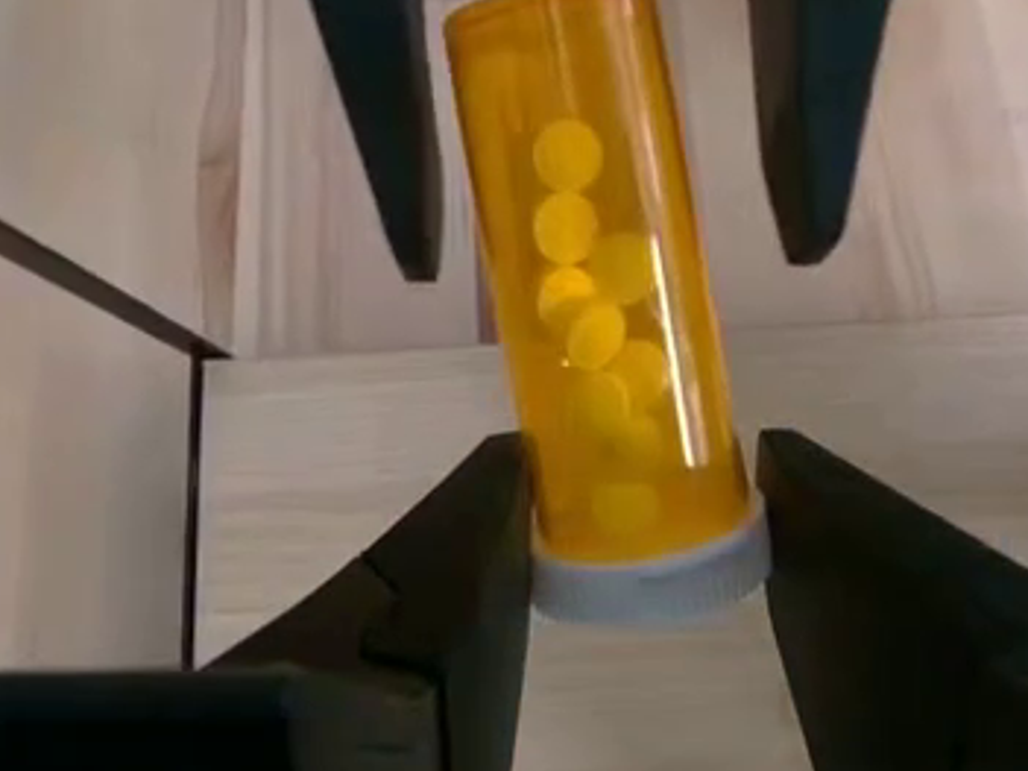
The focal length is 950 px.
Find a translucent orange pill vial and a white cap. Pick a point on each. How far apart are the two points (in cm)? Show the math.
Translucent orange pill vial: at (651, 517), depth ≈ 9.5 cm
White cap: at (672, 587), depth ≈ 9.4 cm
Gap in the image plane ≈ 0.7 cm
Depth gap = 9.5 − 9.4 = 0.1 cm
Straight-line distance = √(gap in the image plane² + depth gap²) = √(0.7² + 0.1²) = 0.7 cm
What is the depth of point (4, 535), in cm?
30.4
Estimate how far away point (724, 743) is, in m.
0.262
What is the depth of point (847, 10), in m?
0.089
